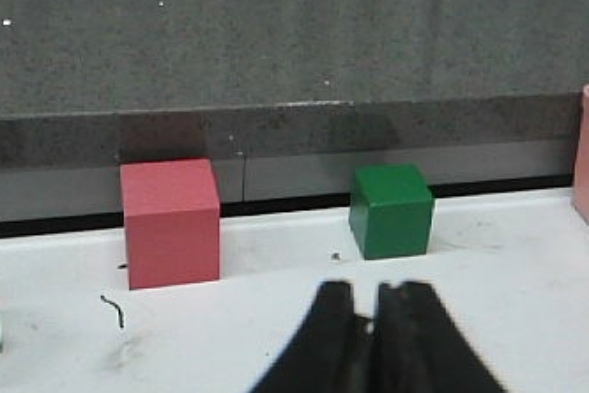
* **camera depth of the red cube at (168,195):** 56.3 centimetres
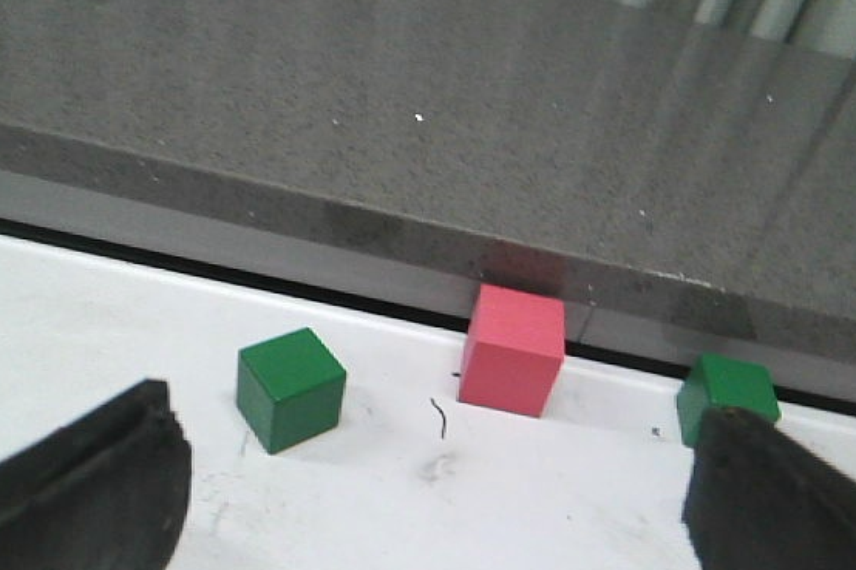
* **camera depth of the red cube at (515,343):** 48.7 centimetres
